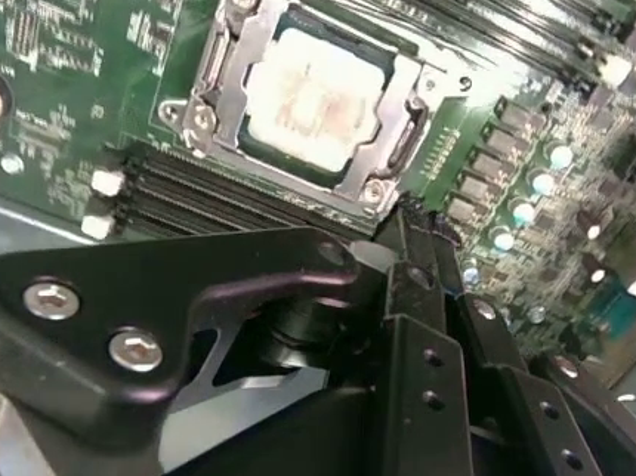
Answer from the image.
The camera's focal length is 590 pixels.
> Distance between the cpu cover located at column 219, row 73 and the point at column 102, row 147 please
My estimate is 59 millimeters.
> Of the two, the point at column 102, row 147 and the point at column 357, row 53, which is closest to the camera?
Closer: the point at column 357, row 53
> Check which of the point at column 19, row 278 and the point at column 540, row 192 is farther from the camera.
Probably the point at column 540, row 192.
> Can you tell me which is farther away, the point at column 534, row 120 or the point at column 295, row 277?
The point at column 534, row 120 sits farther back.
